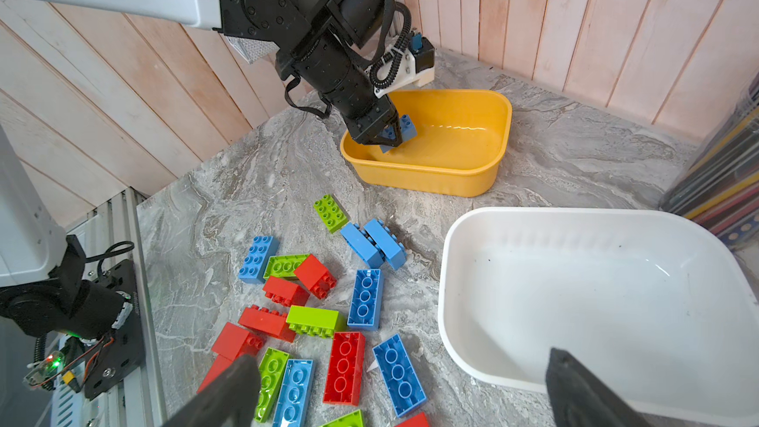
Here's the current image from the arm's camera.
Should a person facing the camera turn right to look at the white container at <623, 286>?
[A] no
[B] yes
A
When the white container at <623, 286> is dragged toward the photo's centre, which side of it leads, left or right?
[A] left
[B] right
A
